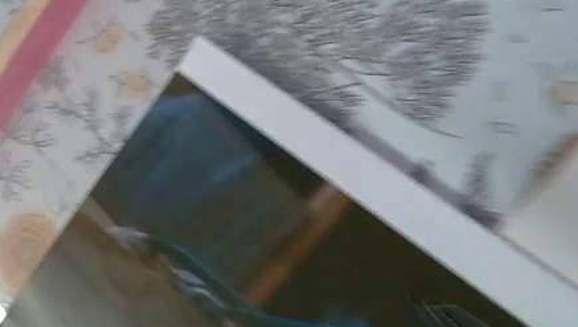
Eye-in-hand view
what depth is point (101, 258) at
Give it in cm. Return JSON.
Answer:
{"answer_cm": 22.6}
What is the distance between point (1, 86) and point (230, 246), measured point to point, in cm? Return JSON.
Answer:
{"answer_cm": 13.9}
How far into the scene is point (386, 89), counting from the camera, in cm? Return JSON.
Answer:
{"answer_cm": 21.1}
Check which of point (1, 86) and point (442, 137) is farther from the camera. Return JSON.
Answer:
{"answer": "point (1, 86)"}
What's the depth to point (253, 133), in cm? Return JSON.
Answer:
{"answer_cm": 21.8}
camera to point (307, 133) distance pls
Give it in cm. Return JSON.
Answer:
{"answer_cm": 21.3}
